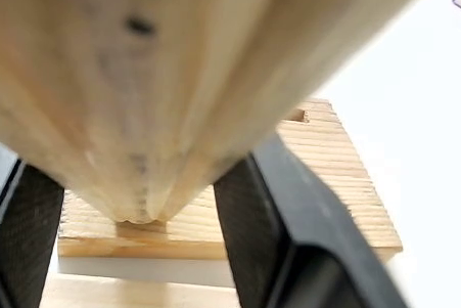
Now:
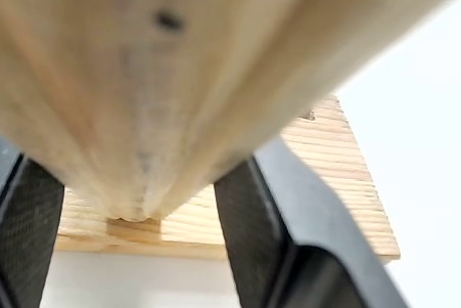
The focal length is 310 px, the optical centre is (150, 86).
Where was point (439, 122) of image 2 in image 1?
[410, 80]
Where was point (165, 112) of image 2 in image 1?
moved
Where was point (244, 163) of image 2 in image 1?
on the gripper
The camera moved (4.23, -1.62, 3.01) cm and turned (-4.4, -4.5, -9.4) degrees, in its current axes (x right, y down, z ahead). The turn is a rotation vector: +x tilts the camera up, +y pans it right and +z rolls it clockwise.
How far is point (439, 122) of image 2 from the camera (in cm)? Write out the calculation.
Same point in image 1: (410, 80)
Lens distortion: small
Without the rotation = (410, 80) rotated by (4.4, 4.5, 9.4) degrees = (453, 103)
Shift in y = 103 − 122 = -19 px
Pixels from centre = 103 − 86 = 17 px
Depth = (focal length × move down − pixels from centre × move ahead) ÷ shift = (310 × (-1.62) − 17 × 3.01) ÷ (-19) = (-502.2 − 51.17) ÷ (-19) = -553.37 ÷ (-19) = 29.1 cm
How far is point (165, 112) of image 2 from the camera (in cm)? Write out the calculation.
Same point in image 1: it moved, so can't triangulate
Depth ≈ 4.9 cm
